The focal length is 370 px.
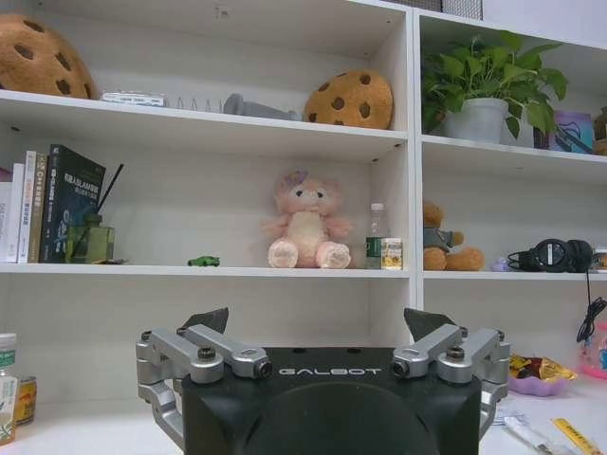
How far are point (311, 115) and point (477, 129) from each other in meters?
0.458

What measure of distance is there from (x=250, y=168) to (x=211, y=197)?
139mm

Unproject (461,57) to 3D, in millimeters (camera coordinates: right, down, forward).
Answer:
(422, -449, 954)

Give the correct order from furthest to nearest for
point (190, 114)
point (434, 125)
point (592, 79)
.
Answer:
point (592, 79)
point (434, 125)
point (190, 114)

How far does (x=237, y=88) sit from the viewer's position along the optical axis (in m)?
1.078

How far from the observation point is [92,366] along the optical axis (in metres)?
0.934

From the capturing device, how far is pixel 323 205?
0.994 meters

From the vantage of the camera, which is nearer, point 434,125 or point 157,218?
point 157,218

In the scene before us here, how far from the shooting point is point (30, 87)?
0.762m

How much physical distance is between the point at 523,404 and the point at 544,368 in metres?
0.162

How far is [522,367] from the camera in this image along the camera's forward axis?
3.582ft

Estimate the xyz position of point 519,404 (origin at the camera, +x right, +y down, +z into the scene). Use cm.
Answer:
(57.9, 45.7, 96.3)

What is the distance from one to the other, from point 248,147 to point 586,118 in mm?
1053

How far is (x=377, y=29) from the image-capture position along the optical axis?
102.9 cm

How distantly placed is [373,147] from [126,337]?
32.18 inches

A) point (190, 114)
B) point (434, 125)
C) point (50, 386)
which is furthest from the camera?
point (434, 125)

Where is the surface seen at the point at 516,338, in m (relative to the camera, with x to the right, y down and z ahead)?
(0.722, 0.360, 1.218)

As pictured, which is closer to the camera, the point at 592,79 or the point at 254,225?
the point at 254,225

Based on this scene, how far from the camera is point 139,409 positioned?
87.2 cm

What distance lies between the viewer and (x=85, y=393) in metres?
0.923

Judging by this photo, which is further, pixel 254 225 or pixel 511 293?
pixel 511 293

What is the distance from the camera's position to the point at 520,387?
3.371 feet

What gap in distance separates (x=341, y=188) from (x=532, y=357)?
30.70 inches
